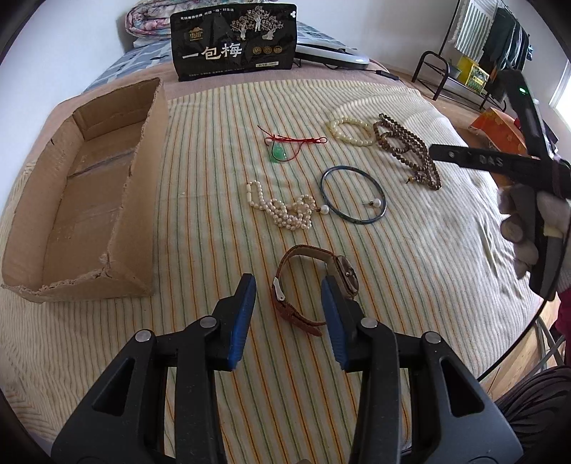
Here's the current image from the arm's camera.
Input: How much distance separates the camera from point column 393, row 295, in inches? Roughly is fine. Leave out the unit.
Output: 6
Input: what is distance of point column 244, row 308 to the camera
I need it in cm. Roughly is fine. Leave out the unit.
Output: 9
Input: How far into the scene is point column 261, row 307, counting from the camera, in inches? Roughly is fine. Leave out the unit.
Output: 6
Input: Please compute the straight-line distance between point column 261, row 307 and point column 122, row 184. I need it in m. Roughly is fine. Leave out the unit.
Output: 0.19
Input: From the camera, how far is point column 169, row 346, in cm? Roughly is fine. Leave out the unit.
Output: 6
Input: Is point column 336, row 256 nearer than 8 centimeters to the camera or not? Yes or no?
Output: No
